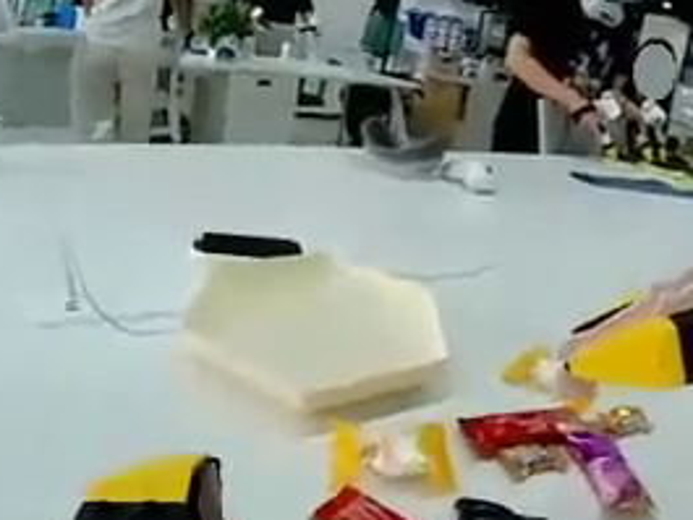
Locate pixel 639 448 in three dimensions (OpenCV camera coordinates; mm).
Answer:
(200, 143, 342)

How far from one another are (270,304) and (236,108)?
2.525m

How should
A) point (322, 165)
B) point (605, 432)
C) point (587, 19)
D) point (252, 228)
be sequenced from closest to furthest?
1. point (605, 432)
2. point (252, 228)
3. point (322, 165)
4. point (587, 19)

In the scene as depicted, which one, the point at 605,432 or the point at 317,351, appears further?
the point at 317,351

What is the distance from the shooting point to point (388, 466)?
0.310 m

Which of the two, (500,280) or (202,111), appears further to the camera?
(202,111)

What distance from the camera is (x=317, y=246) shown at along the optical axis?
2.128ft

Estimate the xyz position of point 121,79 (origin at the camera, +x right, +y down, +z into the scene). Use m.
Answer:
(-0.984, -0.690, 2.098)

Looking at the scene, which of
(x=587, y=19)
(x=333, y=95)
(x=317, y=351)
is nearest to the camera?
(x=317, y=351)

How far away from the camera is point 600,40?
139.7 cm

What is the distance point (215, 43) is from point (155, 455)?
3075 mm

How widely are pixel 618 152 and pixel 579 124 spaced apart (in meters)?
0.172

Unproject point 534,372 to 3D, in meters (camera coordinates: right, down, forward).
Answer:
(0.147, 0.093, 0.420)

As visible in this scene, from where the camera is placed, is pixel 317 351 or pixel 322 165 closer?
pixel 317 351

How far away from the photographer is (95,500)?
0.293ft

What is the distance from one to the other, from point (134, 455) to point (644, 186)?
1289 mm

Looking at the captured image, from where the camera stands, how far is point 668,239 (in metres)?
0.839

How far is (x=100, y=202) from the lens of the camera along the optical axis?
0.686m

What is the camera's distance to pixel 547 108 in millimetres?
1507

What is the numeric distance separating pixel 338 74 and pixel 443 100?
154.6cm

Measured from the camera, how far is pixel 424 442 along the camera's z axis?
325 millimetres

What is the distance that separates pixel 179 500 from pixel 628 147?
1734mm

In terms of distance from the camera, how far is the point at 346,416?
1.217ft
